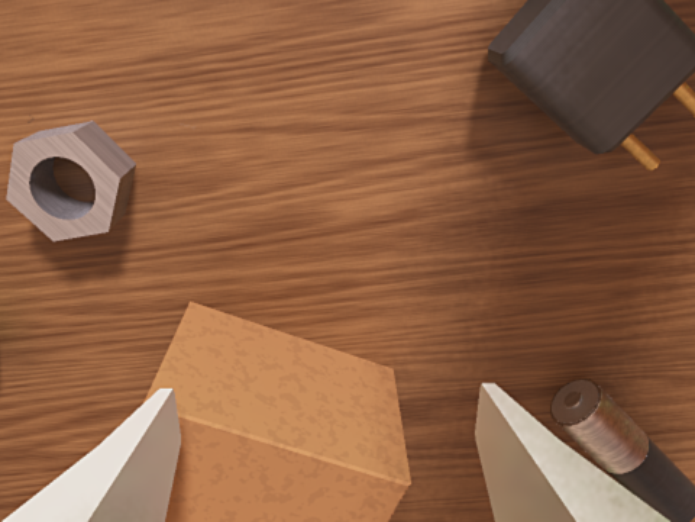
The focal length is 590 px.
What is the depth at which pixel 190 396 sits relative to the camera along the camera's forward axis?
0.171m

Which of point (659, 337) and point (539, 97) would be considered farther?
point (659, 337)

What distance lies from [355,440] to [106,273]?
10.6cm

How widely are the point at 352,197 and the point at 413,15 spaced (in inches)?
2.34

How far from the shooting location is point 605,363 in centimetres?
23.0

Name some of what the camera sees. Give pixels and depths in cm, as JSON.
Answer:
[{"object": "box", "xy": [280, 427], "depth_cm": 17.5}, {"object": "nut", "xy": [47, 193], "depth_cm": 18.8}, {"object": "plug", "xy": [601, 67], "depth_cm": 16.1}, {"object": "battery", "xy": [624, 450], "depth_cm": 22.2}]

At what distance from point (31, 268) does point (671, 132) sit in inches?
8.72

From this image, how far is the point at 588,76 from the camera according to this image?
162 millimetres

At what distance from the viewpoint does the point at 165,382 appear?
172mm

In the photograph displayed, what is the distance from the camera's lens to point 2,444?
24.2cm

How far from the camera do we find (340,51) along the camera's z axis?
18.1 cm

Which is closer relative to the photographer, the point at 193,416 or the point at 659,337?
the point at 193,416

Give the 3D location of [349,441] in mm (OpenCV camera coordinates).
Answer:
(1, 55, 182)

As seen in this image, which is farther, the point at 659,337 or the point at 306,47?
the point at 659,337

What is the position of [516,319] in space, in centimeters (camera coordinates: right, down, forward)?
(6.2, 2.2, 22.2)

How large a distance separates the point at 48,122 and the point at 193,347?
0.086 metres

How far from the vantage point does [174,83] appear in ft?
0.603

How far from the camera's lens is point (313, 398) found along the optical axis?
193mm
